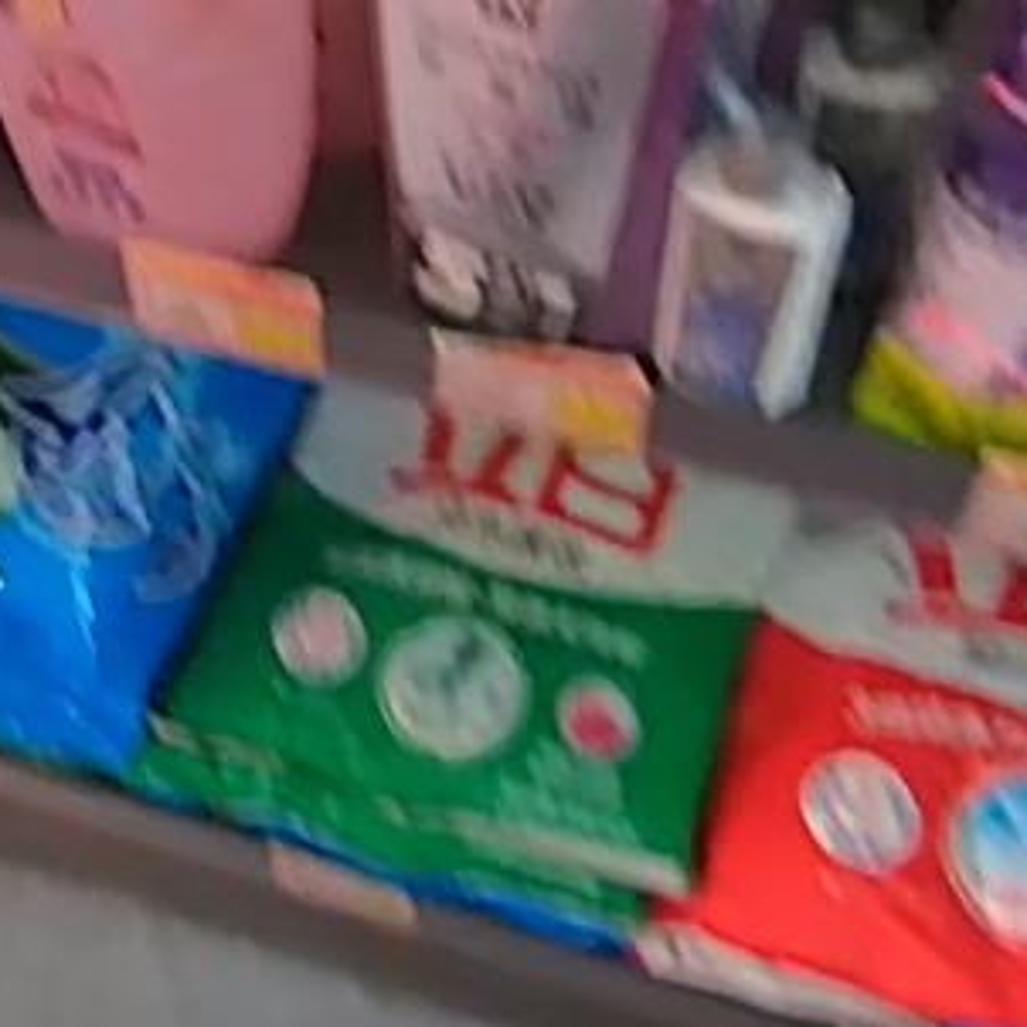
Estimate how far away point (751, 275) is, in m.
0.572
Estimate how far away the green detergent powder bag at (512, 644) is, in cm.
91.0
